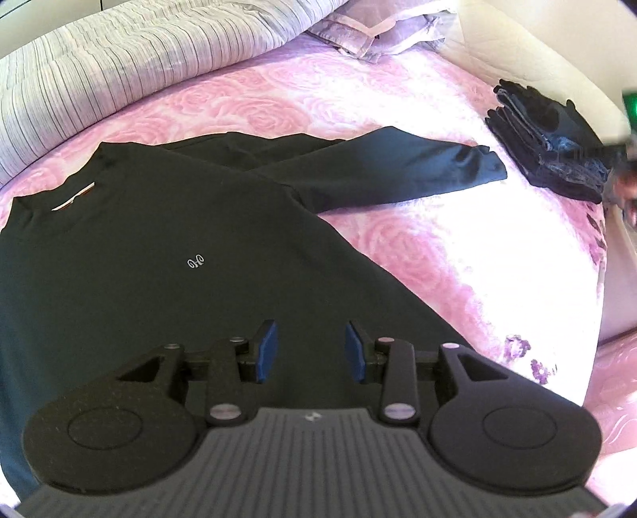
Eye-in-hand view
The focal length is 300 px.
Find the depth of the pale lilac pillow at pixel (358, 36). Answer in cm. 51.1 cm
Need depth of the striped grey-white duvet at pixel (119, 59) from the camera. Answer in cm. 30.4 cm
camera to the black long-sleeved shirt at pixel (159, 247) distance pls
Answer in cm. 27.4 cm
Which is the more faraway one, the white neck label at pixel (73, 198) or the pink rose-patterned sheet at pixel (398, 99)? the pink rose-patterned sheet
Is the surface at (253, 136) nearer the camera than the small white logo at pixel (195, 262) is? no
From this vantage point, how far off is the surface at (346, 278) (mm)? 293 mm
